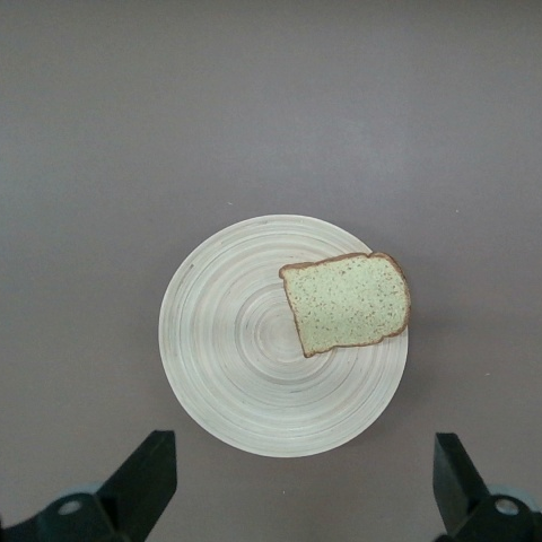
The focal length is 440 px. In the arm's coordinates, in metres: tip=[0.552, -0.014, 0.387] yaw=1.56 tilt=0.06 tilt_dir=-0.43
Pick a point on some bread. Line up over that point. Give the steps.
Bread: at (349, 299)
Spot straight below the gripper: (332, 286)
Gap right in the image ≈ 0.018 m
Gap up in the image ≈ -0.015 m
Image right, in the arm's axes = (cos(yaw), sin(yaw)) = (cos(1.56), sin(1.56)) = (0.011, 1.000)
Image up, in the arm's axes = (-sin(yaw), cos(yaw)) = (-1.000, 0.011)
Move = gap right × image right + gap up × image up = 0.018 × (0.011, 1.000) + (-0.015) × (-1.000, 0.011) = (0.015, 0.018) m
New position = tip + move = (0.552, -0.014) + (0.015, 0.018) = (0.567, 0.004) m
Length of the move = √(0.015² + 0.018²) = 0.023 m
Lined up before the move (within 0.02 m)? 0.023 ≥ 0.02, so no
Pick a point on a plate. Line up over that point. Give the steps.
Plate: at (242, 377)
Spot straight below the gripper: (332, 286)
Gap right in the image ≈ -0.120 m
Gap up in the image ≈ -0.120 m
Image right, in the arm's axes = (cos(yaw), sin(yaw)) = (cos(1.56), sin(1.56)) = (0.011, 1.000)
Image up, in the arm's axes = (-sin(yaw), cos(yaw)) = (-1.000, 0.011)
Move = gap right × image right + gap up × image up = -0.120 × (0.011, 1.000) + (-0.120) × (-1.000, 0.011) = (0.119, -0.121) m
New position = tip + move = (0.552, -0.014) + (0.119, -0.121) = (0.671, -0.135) m
Length of the move = √(0.119² + (-0.121)²) = 0.170 m
Lined up before the move (within 0.02 m)? 0.170 ≥ 0.02, so no
